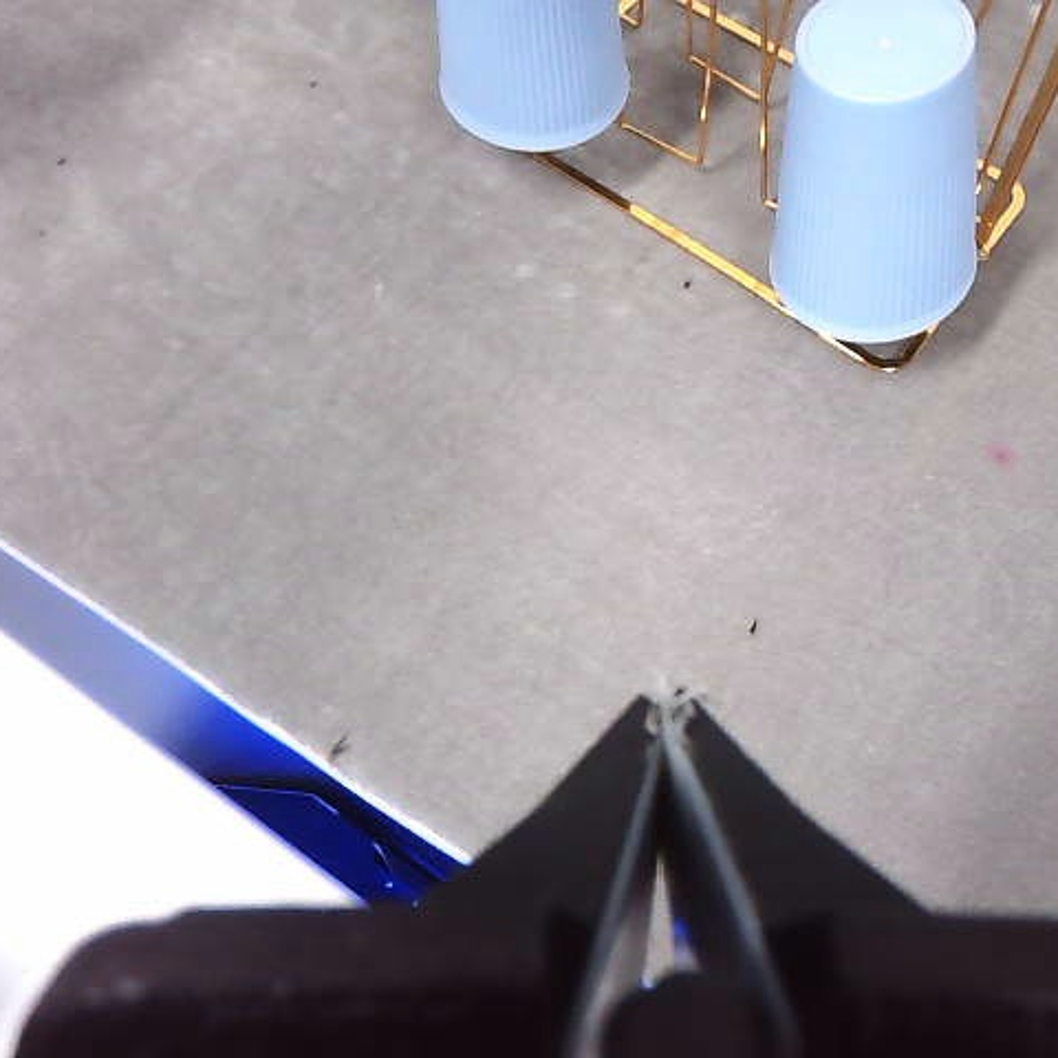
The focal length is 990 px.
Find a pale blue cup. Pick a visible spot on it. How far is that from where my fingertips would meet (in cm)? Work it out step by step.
Where the fingertips would meet: at (673, 717), depth: about 13.4 cm
Pale blue cup: at (873, 221), depth: about 34.2 cm
Forward = object depth - fingertip depth = 34.2 - 13.4 = 20.8 cm
Right of the fingertips: about 6.9 cm
Down from the fingertips: about -13.0 cm
Straight-line distance = sqrt(forward^2 + right^2 + down^2) = sqrt(20.8^2 + 6.9^2 + (-13.0)^2) = 25.5 cm
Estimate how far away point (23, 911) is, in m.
0.341
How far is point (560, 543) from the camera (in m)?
0.403
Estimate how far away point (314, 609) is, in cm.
38.8
